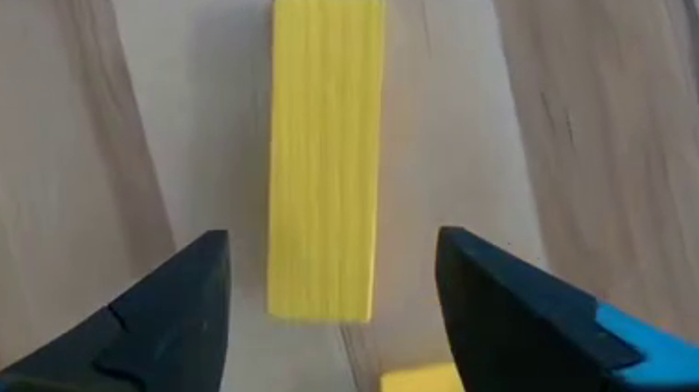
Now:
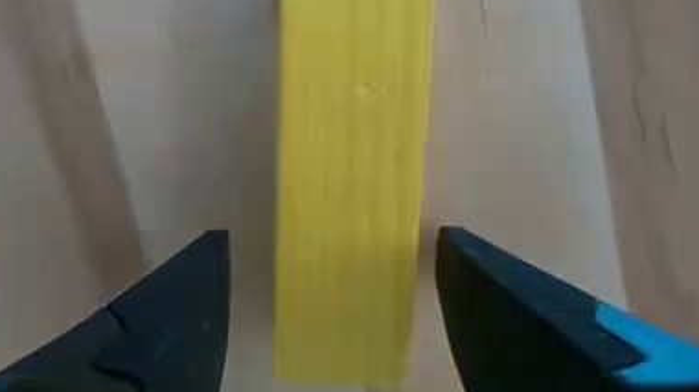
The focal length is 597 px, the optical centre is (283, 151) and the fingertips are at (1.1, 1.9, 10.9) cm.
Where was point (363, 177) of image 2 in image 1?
[334, 166]
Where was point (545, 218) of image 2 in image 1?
[479, 193]
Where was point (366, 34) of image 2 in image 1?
[335, 56]
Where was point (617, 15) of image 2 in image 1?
[527, 35]
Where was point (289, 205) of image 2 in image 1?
[278, 190]
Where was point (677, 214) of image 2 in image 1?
[582, 189]
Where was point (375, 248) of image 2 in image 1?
[345, 217]
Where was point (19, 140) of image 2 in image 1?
[73, 138]
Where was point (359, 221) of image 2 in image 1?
[333, 197]
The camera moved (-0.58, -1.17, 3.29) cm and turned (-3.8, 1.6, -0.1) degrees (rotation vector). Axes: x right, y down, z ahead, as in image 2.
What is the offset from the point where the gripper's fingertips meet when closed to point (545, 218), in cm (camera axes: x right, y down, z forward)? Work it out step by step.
Match in image 1: (479, 193)
Lens distortion: small
With the camera's turn undone = (479, 193) rotated by (3.8, -1.6, 0.1) degrees = (460, 153)
Disparity in x = 460 - 545 = -85 px
Pixels from centre = 460 - 283 = 177 px
Depth = (focal length · move right - pixels from centre · move ahead) / disparity = (597 · (-0.58) - 177 · 3.29) / (-85) = (-346.26 - 582.33) / (-85) = -928.59 / (-85) = 10.9 cm
Right of the camera = (x - centre x) · depth / focal length = (545 - 283) · 10.9 / 597 = 4.8 cm
Down from the camera = (y - centre y) · depth / focal length = (218 - 151) · 10.9 / 597 = 1.2 cm
Offset = (right, down, depth) - fingertips = (4.8, 1.2, 10.9) - (1.1, 1.9, 10.9) = (3.7, -0.7, 0.0) cm
Between the fingers? maybe
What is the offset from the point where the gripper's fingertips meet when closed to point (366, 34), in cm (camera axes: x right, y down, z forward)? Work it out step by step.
Match in image 1: (335, 56)
Lens distortion: small
With the camera's turn undone = (335, 56) rotated by (3.8, -1.6, 0.1) degrees = (319, 15)
Disparity in x = 319 - 366 = -47 px
Pixels from centre = 319 - 283 = 36 px
Depth = (focal length · move right - pixels from centre · move ahead) / disparity = (597 · (-0.58) - 36 · 3.29) / (-47) = (-346.26 - 118.44) / (-47) = -464.7 / (-47) = 9.9 cm
Right of the camera = (x - centre x) · depth / focal length = (366 - 283) · 9.9 / 597 = 1.4 cm
Down from the camera = (y - centre y) · depth / focal length = (34 - 151) · 9.9 / 597 = -1.9 cm
Offset = (right, down, depth) - fingertips = (1.4, -1.9, 9.9) - (1.1, 1.9, 10.9) = (0.3, -3.8, -1.0) cm
Between the fingers? no
